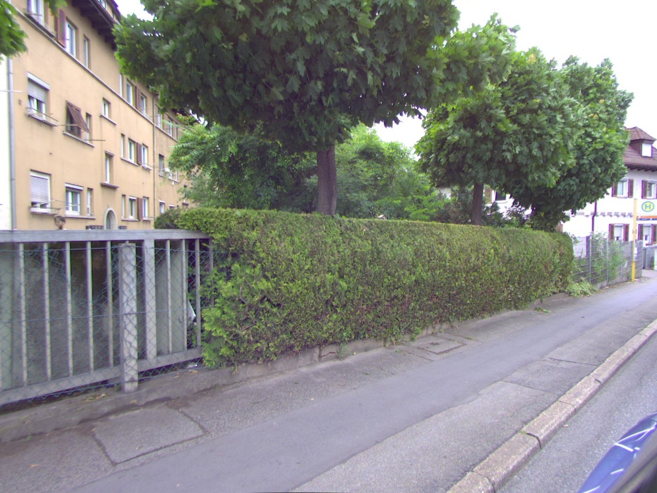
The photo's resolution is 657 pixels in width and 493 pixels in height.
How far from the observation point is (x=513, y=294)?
833 cm

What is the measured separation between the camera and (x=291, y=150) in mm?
4828

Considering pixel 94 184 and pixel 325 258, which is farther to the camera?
pixel 94 184

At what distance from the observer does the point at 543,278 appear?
30.8ft

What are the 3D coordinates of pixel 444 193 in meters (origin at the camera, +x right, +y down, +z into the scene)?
(3.87, -1.72, 13.95)

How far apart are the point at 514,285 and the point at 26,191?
13678 millimetres

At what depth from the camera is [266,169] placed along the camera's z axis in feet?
43.2

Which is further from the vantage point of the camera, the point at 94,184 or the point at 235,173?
the point at 94,184

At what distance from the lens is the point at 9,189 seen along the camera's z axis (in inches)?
440

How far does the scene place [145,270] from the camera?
3.24 metres

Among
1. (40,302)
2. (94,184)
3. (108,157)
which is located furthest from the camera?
(108,157)

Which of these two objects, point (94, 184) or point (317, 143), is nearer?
point (317, 143)

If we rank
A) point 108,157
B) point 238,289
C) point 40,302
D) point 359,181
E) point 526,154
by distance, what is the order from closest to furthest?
point 40,302 → point 238,289 → point 526,154 → point 359,181 → point 108,157

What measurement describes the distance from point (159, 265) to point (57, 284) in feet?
2.51

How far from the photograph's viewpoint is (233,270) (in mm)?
3690

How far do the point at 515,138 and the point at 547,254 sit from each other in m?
3.40

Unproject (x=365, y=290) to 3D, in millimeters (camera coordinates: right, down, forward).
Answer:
(430, 493, 4823)

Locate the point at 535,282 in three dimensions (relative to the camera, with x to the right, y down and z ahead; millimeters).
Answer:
(4381, 740, 8993)

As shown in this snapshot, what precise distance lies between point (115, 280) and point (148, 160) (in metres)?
23.3

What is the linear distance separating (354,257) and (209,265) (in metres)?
1.71

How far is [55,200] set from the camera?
13.6 meters

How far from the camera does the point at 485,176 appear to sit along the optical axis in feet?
24.2

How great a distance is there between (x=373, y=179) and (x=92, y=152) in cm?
1211
